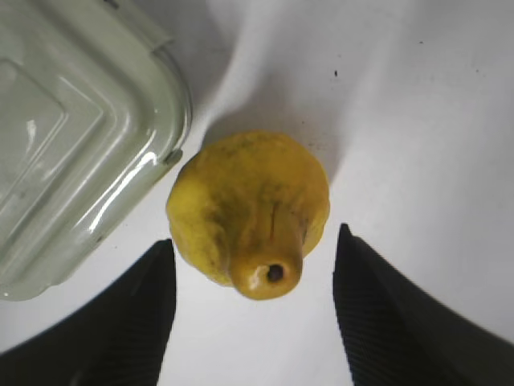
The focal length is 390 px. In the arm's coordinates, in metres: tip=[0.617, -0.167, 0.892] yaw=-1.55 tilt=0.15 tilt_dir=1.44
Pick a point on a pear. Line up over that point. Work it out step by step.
Pear: pixel (240, 210)
Going straight down, the gripper lands at: (256, 252)
Offset right in the picture ~ -0.008 m
Offset up in the picture ~ 0.004 m
Picture right, in the arm's axes = (cos(yaw), sin(yaw)) = (cos(-1.55), sin(-1.55)) = (0.021, -1.000)
Picture up, in the arm's axes = (-sin(yaw), cos(yaw)) = (1.000, 0.021)
Move = offset right * picture right + offset up * picture up = -0.008 * (0.021, -1.000) + 0.004 * (1.000, 0.021) = (0.004, 0.008) m
New position = tip + move = (0.617, -0.167) + (0.004, 0.008) = (0.621, -0.159) m
Length of the move = sqrt(0.004**2 + 0.008**2) = 0.009 m
Lined up already (within 0.02 m)? 0.009 < 0.02, so yes
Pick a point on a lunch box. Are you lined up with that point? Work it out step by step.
Lunch box: pixel (71, 137)
Going straight down, the gripper lands at: (256, 252)
Offset right in the picture ~ -0.070 m
Offset up in the picture ~ 0.027 m
Picture right, in the arm's axes = (cos(yaw), sin(yaw)) = (cos(-1.55), sin(-1.55)) = (0.021, -1.000)
Picture up, in the arm's axes = (-sin(yaw), cos(yaw)) = (1.000, 0.021)
Move = offset right * picture right + offset up * picture up = -0.070 * (0.021, -1.000) + 0.027 * (1.000, 0.021) = (0.026, 0.071) m
New position = tip + move = (0.617, -0.167) + (0.026, 0.071) = (0.643, -0.096) m
Length of the move = sqrt(0.026**2 + 0.071**2) = 0.076 m
Lined up (within 0.02 m)? 0.076 >= 0.02, so no
